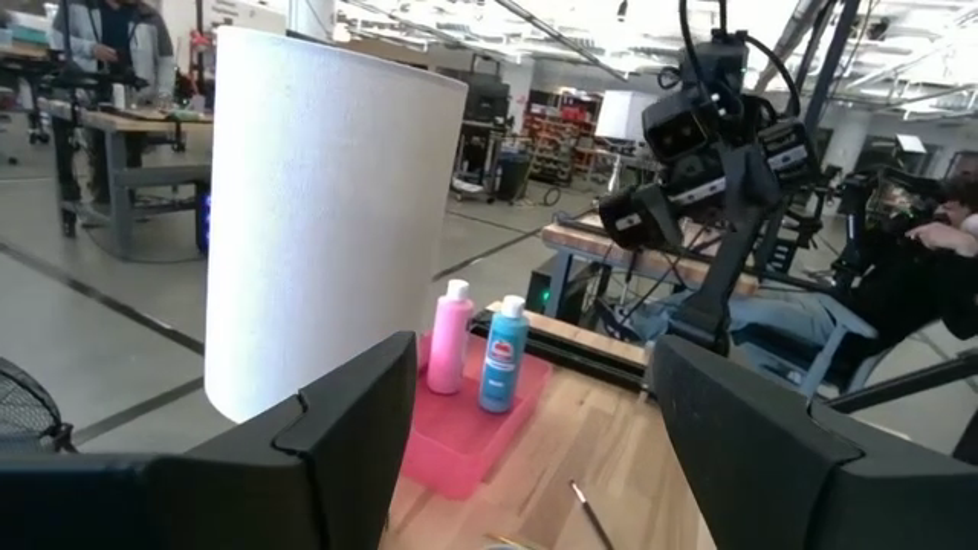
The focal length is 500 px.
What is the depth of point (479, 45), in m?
5.500
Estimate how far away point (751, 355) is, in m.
2.207
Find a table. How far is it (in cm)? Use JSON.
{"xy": [608, 454], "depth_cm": 65.3}
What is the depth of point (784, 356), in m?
2.097
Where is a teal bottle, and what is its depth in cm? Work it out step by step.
Position in the image: (501, 355)
Edges: (493, 411), (514, 295)
Size in the image = √((514 − 493)² + (411 − 295)²) = 118 px
True size ≈ 16.6 cm
Distance from the camera = focal length × true size ÷ size in the image = 500 × 16.6 ÷ 118 = 70.3 cm
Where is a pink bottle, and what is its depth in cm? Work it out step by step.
Position in the image: (448, 336)
Edges: (441, 392), (458, 280)
Size in the image = √((458 − 441)² + (392 − 280)²) = 113 px
True size ≈ 16.7 cm
Distance from the camera = focal length × true size ÷ size in the image = 500 × 16.7 ÷ 113 = 73.9 cm
